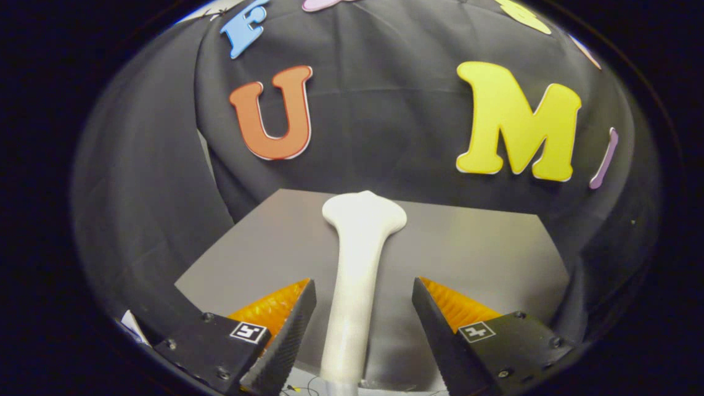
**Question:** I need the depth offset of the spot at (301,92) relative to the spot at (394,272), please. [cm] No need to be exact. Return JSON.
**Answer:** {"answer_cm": 24}

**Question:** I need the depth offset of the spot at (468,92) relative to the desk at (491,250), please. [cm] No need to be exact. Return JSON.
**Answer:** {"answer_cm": 14}

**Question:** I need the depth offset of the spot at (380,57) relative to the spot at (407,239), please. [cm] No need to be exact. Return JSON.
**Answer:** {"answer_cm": 11}

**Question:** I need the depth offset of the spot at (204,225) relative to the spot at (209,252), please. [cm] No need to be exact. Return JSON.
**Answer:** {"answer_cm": 33}

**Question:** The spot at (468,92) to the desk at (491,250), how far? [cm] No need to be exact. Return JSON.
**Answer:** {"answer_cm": 39}

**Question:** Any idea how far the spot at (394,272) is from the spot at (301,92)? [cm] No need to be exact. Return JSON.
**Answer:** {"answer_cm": 48}

